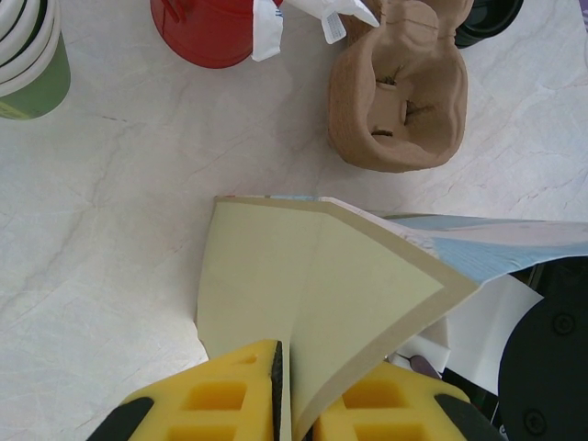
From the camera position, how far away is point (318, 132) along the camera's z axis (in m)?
0.34

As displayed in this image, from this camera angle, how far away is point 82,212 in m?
0.27

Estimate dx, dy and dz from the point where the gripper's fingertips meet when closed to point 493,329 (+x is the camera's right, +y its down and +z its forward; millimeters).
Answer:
(94, 14, 72)

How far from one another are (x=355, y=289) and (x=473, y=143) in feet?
1.34

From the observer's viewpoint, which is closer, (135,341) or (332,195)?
(135,341)

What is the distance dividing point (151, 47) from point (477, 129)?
13.98 inches

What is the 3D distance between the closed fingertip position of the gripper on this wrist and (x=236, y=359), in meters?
0.02

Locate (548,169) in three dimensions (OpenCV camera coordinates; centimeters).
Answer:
(33.9, -6.8, 46.5)

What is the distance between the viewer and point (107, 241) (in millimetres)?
280

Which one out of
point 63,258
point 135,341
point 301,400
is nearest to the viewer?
point 301,400

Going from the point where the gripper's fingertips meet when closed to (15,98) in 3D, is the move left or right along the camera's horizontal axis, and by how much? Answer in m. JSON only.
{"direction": "left", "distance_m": 0.143}

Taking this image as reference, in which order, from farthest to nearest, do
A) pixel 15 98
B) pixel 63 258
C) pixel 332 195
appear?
pixel 332 195
pixel 63 258
pixel 15 98

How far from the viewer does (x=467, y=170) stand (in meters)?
0.41

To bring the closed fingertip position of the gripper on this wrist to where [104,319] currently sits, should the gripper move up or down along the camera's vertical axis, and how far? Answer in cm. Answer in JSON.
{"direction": "down", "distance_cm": 4.2}

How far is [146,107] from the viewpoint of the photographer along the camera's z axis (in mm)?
286

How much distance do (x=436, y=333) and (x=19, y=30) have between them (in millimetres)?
212

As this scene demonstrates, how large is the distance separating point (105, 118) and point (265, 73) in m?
0.14

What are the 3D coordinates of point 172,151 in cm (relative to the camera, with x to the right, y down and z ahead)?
(-9.5, -5.8, 29.5)

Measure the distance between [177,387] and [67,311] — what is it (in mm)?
257

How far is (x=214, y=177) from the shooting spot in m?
0.31

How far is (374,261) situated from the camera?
0.238 ft

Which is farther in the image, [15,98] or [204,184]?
[204,184]

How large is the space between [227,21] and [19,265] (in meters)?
0.23

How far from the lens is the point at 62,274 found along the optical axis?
0.27 m

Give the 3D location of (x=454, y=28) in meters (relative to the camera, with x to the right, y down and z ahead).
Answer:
(0.133, -0.155, 0.287)

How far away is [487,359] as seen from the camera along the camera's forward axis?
163 mm

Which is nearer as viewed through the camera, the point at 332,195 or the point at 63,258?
the point at 63,258
